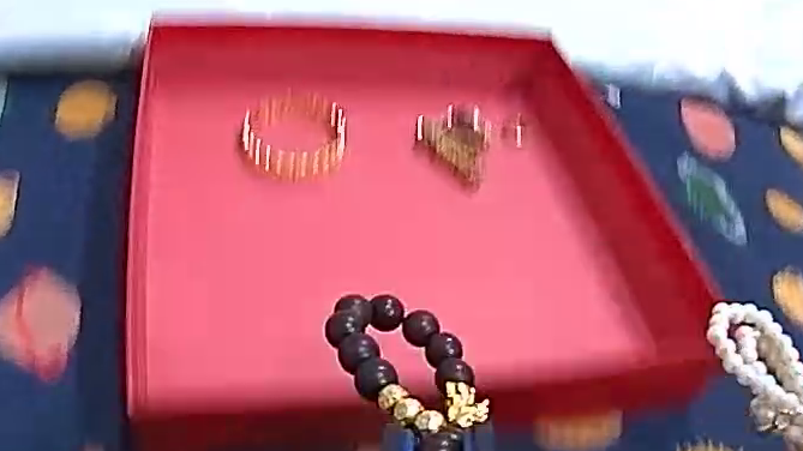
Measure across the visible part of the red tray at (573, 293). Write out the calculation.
True span ≈ 25.8 cm
Edge pixels: (129, 241), (688, 241)
Span in pixels = 688 - 129 = 559 px
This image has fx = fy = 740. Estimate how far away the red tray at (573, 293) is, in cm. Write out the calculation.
Distance = focal length × true span / span in pixels = 740 × 25.8 / 559 = 34.2 cm
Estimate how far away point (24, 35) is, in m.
0.354
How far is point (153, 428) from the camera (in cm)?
22.7
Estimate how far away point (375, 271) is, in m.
0.341
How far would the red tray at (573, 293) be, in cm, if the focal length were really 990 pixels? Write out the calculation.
Distance = focal length × true span / span in pixels = 990 × 25.8 / 559 = 45.7 cm
